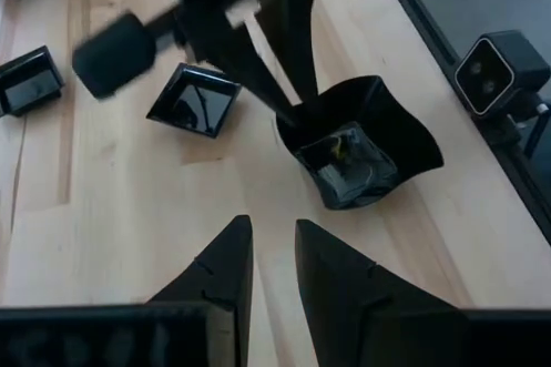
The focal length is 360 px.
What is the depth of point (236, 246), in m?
0.083
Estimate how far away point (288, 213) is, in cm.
25.3
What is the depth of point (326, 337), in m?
0.077
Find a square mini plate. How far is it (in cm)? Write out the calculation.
Location: (200, 93)
Endpoints: (165, 86), (225, 116)
Size in pixels = sqrt((225 - 165)**2 + (116 - 86)**2) = 67 px
True size ~ 5.7 cm
Depth = focal length * true size / size in pixels = 360 * 5.7 / 67 = 30.6 cm
